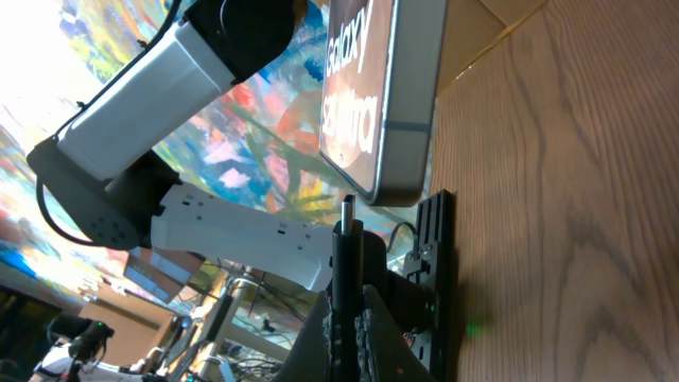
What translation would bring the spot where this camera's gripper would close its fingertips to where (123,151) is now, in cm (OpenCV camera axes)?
(-17.5, -6.6, 18.7)

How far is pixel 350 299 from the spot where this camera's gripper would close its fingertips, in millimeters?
12

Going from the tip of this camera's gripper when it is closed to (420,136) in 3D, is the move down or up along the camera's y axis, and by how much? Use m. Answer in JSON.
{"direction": "up", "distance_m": 0.043}

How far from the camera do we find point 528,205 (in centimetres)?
41.1

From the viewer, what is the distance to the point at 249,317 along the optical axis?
7.820 ft

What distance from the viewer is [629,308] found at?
271mm

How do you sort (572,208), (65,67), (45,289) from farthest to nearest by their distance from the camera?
1. (45,289)
2. (65,67)
3. (572,208)

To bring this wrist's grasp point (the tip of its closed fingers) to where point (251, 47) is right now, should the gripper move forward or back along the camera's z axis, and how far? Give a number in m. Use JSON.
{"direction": "forward", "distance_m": 0.130}

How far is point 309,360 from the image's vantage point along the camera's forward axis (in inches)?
2.41

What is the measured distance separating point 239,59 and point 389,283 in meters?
0.294

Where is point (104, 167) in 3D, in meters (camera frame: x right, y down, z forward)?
(-0.198, -0.019, 0.292)

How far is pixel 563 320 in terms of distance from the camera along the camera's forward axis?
1.012 feet

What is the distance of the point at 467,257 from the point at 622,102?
0.247 meters

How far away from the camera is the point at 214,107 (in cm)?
106.8

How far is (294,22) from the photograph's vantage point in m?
0.225

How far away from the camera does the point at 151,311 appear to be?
3.404 metres

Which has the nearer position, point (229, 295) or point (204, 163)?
point (204, 163)

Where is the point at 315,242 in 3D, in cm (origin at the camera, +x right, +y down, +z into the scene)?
(-2.4, 6.2, 40.3)

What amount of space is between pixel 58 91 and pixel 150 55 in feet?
4.250

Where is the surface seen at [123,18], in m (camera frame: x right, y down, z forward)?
(-0.577, -0.463, 0.925)

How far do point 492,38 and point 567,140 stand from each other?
1.245 ft

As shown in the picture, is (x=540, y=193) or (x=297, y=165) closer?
(x=540, y=193)

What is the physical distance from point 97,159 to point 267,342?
1.432 metres

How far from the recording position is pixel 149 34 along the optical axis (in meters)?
0.937

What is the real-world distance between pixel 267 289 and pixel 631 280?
1.317 meters

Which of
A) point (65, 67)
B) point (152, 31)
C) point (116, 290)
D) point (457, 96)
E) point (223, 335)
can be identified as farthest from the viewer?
point (116, 290)

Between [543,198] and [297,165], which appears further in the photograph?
[297,165]
